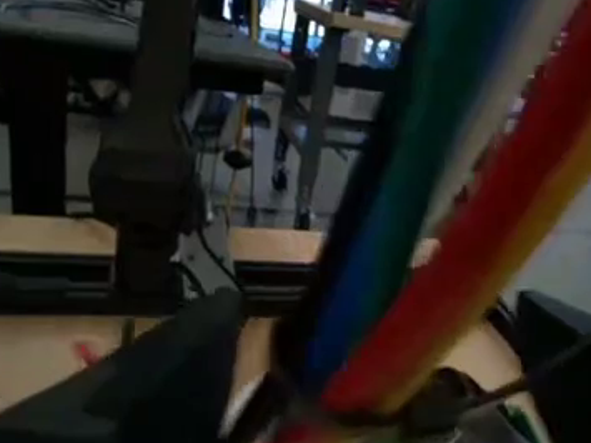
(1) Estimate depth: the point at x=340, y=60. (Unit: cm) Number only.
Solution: 233.5
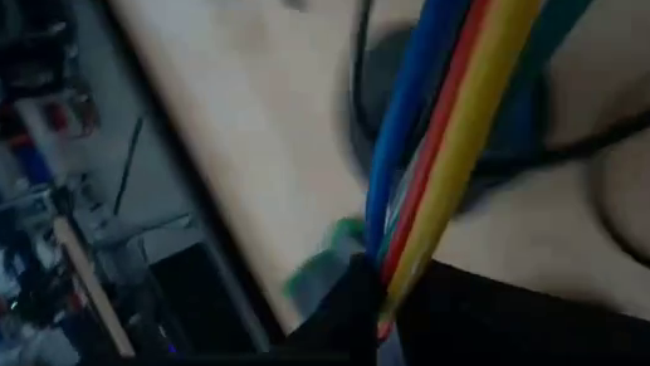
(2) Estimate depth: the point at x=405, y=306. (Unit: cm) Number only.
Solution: 8.0
